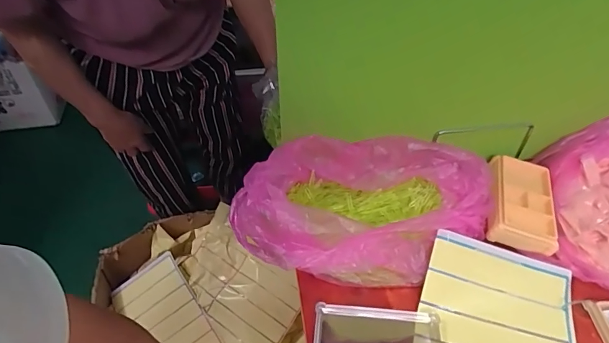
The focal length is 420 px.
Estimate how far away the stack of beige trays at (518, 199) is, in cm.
57.2
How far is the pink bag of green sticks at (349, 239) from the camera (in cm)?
54.3
